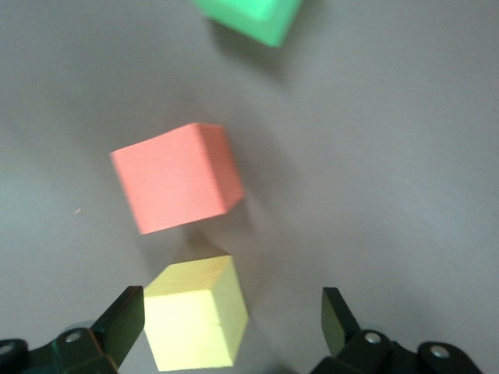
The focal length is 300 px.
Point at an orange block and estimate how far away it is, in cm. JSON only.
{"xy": [178, 188], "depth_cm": 19.5}
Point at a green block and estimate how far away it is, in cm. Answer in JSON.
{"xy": [250, 15], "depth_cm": 16.8}
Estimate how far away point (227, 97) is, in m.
0.237
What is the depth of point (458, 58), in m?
0.202
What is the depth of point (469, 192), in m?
0.216
